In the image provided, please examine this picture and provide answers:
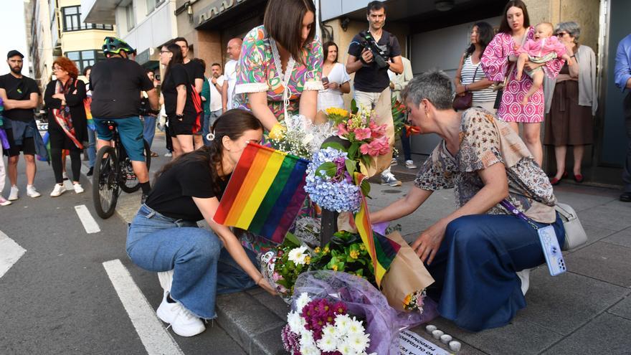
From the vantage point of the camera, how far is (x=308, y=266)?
2373 mm

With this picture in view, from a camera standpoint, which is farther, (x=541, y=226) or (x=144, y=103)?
(x=144, y=103)

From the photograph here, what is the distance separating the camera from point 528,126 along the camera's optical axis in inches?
192

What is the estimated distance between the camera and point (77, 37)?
139 feet

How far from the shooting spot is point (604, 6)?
5.88 m

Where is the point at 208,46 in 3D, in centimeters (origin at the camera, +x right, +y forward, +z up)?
(-348, 1517, 426)

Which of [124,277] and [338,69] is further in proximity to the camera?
[338,69]

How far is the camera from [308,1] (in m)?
2.93

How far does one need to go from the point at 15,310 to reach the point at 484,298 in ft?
9.61

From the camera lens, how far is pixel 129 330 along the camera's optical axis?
9.07 feet

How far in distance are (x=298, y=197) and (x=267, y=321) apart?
2.35 feet

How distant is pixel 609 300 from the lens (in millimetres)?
2623

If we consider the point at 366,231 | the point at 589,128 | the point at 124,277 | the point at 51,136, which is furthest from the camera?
the point at 51,136

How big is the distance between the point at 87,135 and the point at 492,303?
6458 millimetres

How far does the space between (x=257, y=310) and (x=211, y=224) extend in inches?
22.6

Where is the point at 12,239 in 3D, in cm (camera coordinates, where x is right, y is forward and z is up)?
(-313, 483, -64)

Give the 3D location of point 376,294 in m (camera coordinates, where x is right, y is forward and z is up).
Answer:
(0.26, 2.01, -0.50)

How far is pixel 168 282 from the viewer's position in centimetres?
278

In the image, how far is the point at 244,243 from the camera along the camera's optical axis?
3023 mm

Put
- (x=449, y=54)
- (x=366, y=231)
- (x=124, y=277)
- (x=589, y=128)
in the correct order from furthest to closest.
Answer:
(x=449, y=54) > (x=589, y=128) > (x=124, y=277) > (x=366, y=231)

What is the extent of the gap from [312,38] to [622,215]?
11.3 feet

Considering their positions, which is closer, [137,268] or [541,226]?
[541,226]

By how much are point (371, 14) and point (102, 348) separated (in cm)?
466
